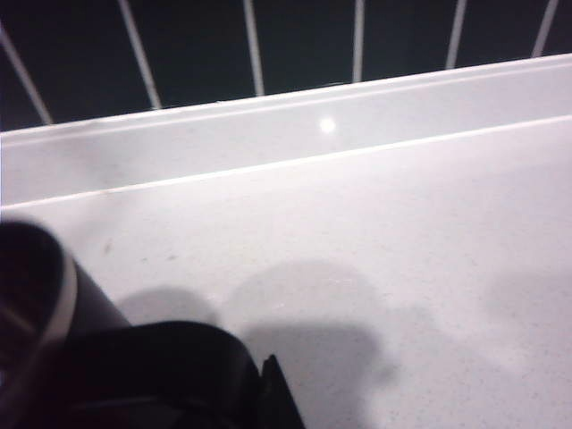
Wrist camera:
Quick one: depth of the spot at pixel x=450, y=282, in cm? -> 24.3 cm.
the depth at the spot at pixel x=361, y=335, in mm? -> Close to 221 mm.
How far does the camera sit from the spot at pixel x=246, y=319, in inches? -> Roughly 9.1 in from the viewpoint.
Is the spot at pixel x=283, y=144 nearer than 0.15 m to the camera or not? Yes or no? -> No.
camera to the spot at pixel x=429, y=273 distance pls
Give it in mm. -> Roughly 250 mm.
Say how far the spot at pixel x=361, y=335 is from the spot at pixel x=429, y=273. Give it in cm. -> Approximately 6.2 cm.
